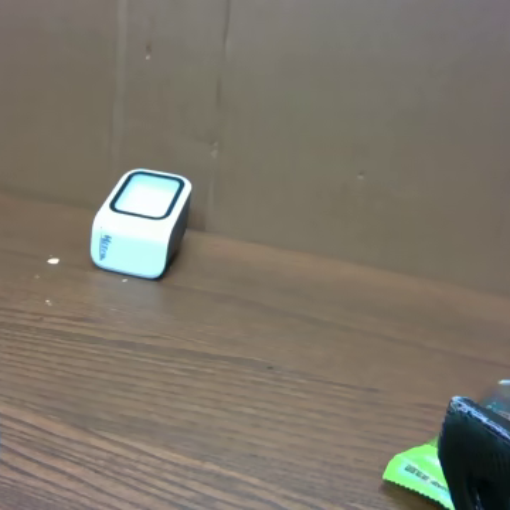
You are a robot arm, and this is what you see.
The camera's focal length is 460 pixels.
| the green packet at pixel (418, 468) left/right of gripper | right |
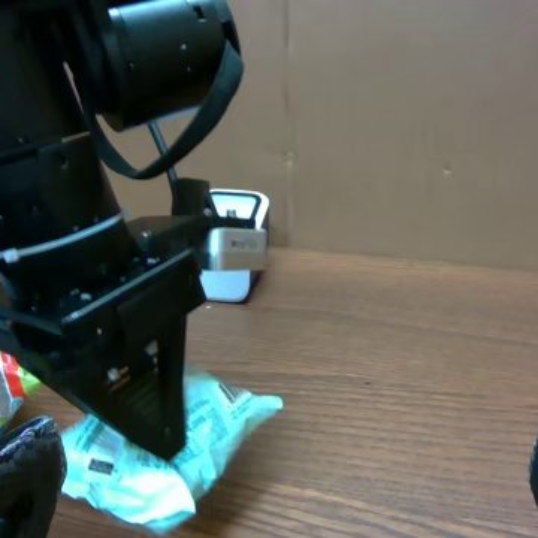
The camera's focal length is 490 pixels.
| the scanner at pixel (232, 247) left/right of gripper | left |
